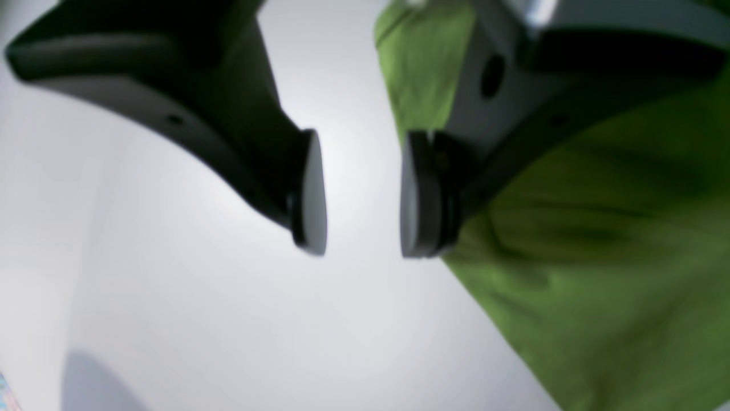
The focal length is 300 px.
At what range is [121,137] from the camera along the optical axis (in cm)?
23.7

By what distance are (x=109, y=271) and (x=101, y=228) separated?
35 mm

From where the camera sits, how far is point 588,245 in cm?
14.3

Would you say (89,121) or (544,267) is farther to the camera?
(89,121)

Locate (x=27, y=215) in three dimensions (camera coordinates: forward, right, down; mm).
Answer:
(299, -336, 9)

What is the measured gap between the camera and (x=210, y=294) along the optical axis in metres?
0.217

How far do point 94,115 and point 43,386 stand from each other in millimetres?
286

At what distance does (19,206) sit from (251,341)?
1.014 feet

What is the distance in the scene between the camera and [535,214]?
0.478 feet

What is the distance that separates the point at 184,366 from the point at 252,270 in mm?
99

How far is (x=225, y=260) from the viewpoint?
0.688 feet

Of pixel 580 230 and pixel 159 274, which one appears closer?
pixel 580 230

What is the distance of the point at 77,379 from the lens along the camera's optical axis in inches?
10.93

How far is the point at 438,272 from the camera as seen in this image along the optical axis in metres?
0.161

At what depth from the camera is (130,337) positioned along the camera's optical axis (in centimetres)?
24.6

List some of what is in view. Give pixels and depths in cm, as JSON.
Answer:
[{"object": "T-shirt", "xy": [599, 285], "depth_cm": 14.4}]

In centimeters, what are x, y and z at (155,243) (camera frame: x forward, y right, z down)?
(23.0, -15.6, 2.7)
